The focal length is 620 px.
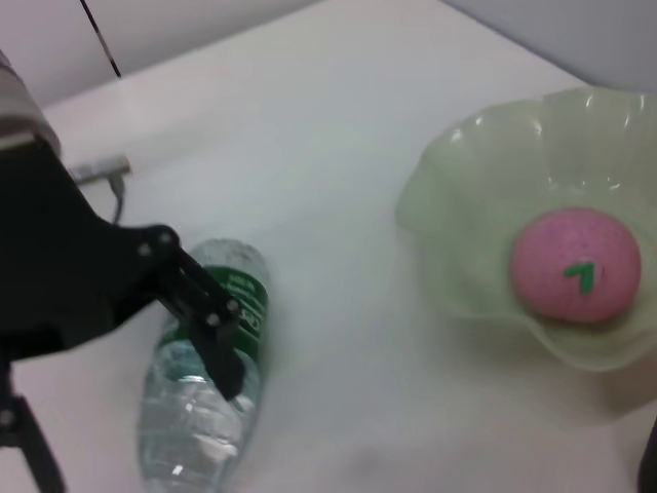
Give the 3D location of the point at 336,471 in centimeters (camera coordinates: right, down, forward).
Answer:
(0.1, 11.4, 31.9)

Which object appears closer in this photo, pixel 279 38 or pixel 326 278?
pixel 326 278

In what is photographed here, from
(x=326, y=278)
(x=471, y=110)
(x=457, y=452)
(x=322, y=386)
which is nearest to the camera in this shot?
(x=457, y=452)

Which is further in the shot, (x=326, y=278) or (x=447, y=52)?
(x=447, y=52)

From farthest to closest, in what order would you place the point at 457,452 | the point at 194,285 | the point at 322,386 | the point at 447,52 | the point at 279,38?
the point at 279,38, the point at 447,52, the point at 322,386, the point at 457,452, the point at 194,285

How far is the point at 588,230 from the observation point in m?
0.33

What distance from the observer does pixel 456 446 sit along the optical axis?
31.7 cm

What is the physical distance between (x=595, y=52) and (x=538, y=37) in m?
0.07

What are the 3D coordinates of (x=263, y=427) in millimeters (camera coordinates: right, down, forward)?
(-40, 99, 345)

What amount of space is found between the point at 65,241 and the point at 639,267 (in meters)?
0.28

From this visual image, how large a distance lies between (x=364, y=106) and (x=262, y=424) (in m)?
0.32

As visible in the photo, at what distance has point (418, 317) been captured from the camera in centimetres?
38.1

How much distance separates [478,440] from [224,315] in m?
0.16

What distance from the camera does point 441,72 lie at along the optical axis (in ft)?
1.92

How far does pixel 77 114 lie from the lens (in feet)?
2.16

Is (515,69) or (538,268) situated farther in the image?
(515,69)

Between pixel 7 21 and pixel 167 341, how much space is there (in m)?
0.51

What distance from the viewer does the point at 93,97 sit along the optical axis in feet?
2.23

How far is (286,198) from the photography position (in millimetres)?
491

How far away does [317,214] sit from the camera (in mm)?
470

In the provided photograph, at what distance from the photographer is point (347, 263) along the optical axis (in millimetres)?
426

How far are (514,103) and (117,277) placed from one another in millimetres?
316

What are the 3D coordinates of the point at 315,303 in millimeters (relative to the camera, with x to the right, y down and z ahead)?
(-13, 36, 406)
